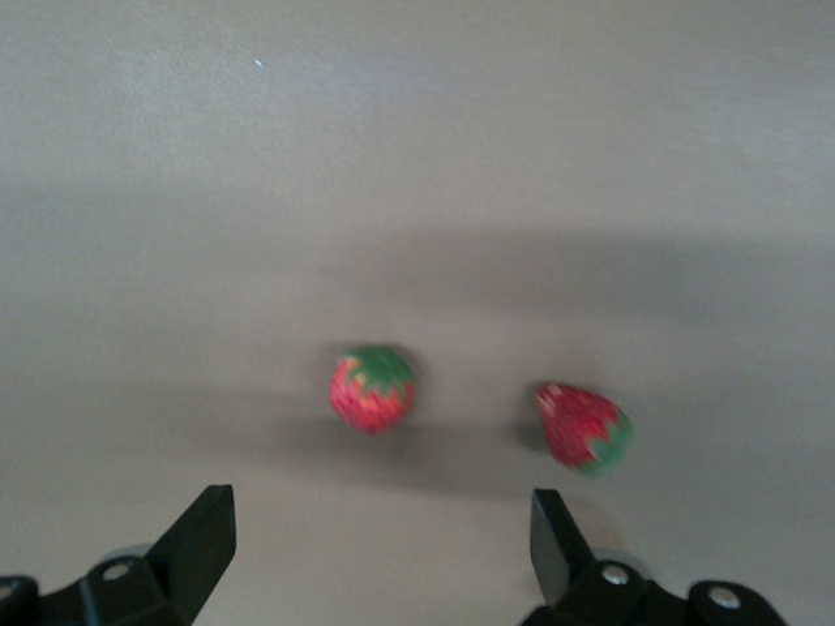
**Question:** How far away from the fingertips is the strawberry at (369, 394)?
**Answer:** Estimated at 1.4 inches.

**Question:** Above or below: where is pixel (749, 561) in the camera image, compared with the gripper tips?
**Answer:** In the camera image, pixel (749, 561) is below the gripper tips.

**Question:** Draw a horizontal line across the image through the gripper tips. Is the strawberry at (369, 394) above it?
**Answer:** Yes.

